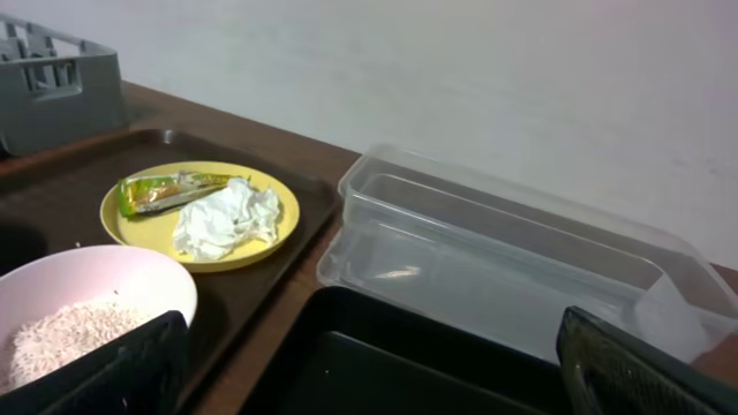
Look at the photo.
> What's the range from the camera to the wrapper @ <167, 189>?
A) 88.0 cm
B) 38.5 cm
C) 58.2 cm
B) 38.5 cm
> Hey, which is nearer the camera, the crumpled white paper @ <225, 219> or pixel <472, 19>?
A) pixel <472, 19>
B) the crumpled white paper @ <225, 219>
B) the crumpled white paper @ <225, 219>
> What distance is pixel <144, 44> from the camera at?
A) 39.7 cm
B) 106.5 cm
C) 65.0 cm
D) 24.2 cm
C) 65.0 cm
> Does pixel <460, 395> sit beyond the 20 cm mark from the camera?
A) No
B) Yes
B) Yes
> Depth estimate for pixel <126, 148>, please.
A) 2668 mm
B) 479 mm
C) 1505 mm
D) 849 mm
B) 479 mm
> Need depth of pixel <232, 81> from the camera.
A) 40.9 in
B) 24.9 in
B) 24.9 in
